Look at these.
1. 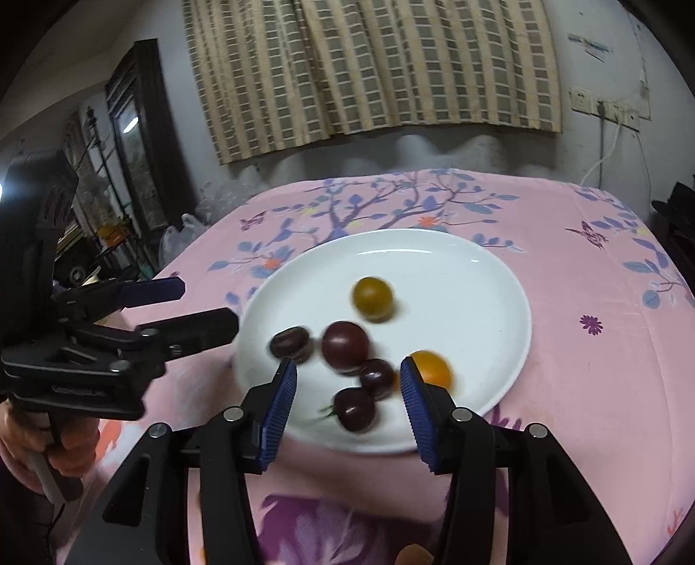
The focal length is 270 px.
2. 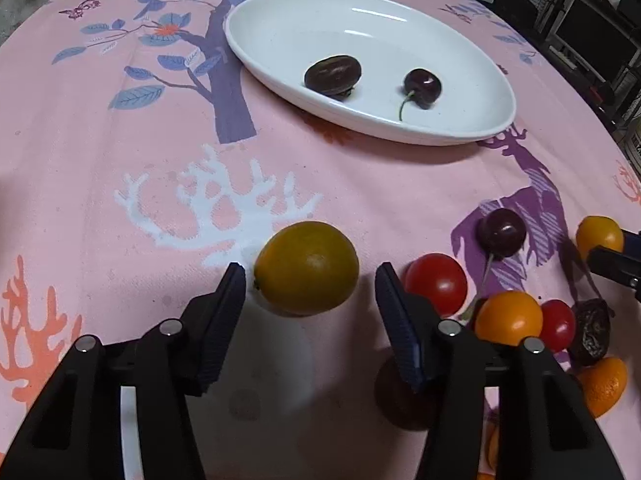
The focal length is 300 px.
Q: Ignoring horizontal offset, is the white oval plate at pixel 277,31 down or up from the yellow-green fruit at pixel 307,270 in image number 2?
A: up
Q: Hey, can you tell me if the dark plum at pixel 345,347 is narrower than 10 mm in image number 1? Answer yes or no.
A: No
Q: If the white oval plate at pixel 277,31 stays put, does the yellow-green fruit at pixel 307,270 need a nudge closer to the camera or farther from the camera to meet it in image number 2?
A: farther
